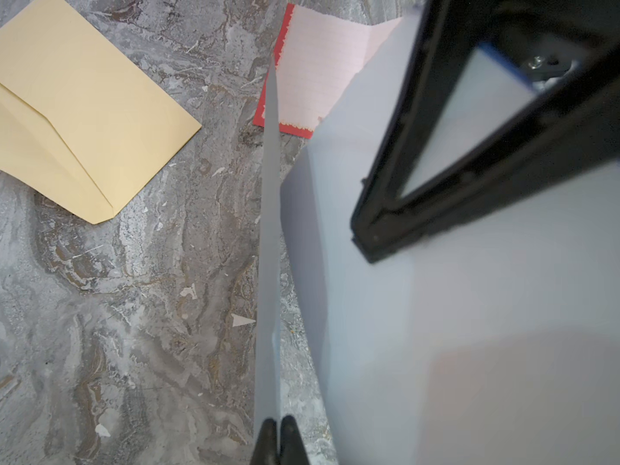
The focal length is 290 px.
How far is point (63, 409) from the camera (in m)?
0.23
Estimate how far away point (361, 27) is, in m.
0.28
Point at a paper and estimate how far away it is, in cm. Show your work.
Position in the image: (54, 109)
Edge pixels: (1, 169), (113, 46)
Apparent span = √((113 − 1)² + (169 − 46)²) = 166 px
True span ≈ 14.8 cm
Depth = focal length × true span / apparent span = 290 × 14.8 / 166 = 25.9 cm
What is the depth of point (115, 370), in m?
0.23
